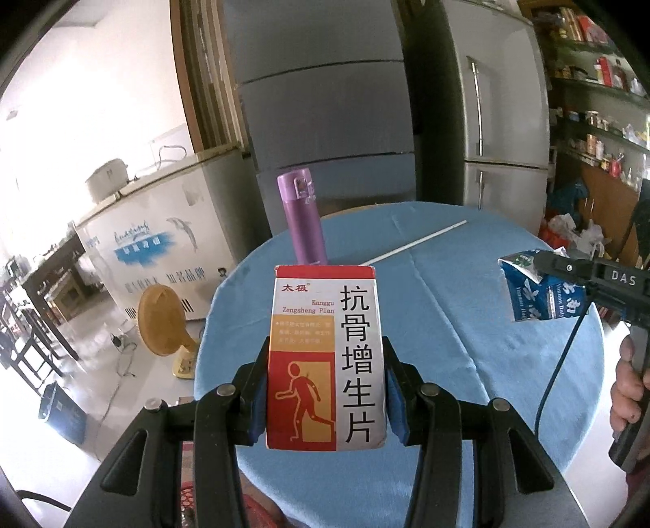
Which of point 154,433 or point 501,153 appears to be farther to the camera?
point 501,153

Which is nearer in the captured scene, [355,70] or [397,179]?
[355,70]

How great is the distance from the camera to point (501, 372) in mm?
275

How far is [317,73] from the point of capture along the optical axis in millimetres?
606

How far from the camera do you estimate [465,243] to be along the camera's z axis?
0.556m

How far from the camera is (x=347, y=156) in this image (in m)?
0.788

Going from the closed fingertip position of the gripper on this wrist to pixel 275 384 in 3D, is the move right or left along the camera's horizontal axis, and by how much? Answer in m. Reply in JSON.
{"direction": "left", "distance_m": 0.019}

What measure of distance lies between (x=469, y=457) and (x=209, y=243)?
3.808 feet

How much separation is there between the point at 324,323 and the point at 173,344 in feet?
3.918

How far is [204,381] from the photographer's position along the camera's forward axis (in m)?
0.343

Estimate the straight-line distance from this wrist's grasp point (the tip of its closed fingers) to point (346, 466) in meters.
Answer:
0.206

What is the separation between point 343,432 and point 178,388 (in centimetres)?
127.8

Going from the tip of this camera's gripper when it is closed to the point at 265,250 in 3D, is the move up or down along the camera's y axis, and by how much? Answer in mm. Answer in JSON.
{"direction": "up", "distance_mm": 114}

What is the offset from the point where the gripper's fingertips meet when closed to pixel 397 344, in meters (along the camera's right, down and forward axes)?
(0.111, 0.065, 0.229)

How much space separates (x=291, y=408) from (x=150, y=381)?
4.732ft

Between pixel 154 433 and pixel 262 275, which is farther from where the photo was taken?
pixel 262 275

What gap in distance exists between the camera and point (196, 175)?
2.830 feet

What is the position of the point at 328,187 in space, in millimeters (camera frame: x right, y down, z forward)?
(14, -327, 857)

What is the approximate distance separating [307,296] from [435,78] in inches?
50.79

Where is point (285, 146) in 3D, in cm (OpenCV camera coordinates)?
(-13.6, -45.5, 76.2)

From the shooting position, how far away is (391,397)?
3.33 inches

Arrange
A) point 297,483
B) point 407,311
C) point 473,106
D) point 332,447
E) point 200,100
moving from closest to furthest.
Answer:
1. point 332,447
2. point 297,483
3. point 407,311
4. point 473,106
5. point 200,100

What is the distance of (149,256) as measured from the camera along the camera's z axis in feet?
3.519

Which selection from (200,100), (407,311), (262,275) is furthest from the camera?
(200,100)

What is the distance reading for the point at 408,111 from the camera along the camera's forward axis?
2.216 ft

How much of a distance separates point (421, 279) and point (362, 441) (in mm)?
437

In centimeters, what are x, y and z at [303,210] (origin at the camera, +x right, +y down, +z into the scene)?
(-4.0, -12.6, 44.6)
